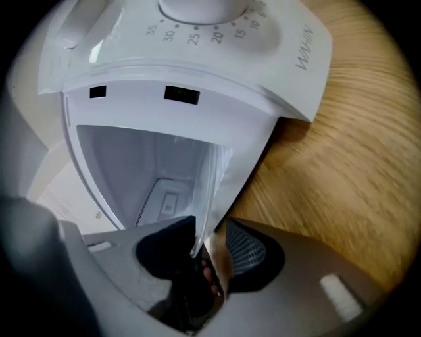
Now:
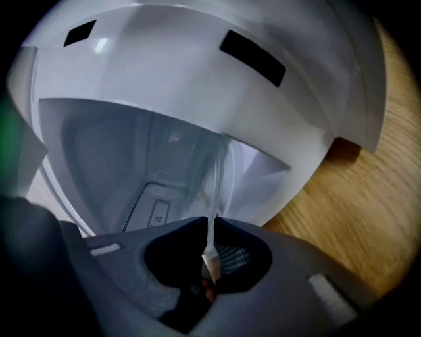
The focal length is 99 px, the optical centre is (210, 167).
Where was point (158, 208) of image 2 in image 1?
[168, 199]
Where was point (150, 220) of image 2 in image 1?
[162, 209]
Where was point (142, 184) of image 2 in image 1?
[153, 180]
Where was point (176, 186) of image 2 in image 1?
[183, 180]
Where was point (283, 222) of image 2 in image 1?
[253, 194]
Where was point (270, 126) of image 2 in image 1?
[195, 124]
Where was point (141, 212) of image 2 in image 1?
[153, 203]
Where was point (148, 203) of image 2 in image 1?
[160, 195]
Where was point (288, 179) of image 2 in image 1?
[231, 153]
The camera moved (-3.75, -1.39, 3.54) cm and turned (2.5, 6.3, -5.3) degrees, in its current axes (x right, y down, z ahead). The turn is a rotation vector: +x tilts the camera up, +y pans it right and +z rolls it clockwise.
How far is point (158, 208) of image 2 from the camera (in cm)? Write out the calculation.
Same point in image 1: (168, 199)
Lens distortion: too large to triangulate
Estimated depth: about 27.6 cm
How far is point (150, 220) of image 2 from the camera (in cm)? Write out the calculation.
Same point in image 1: (162, 209)
Lens distortion: too large to triangulate
Estimated depth: about 23.4 cm
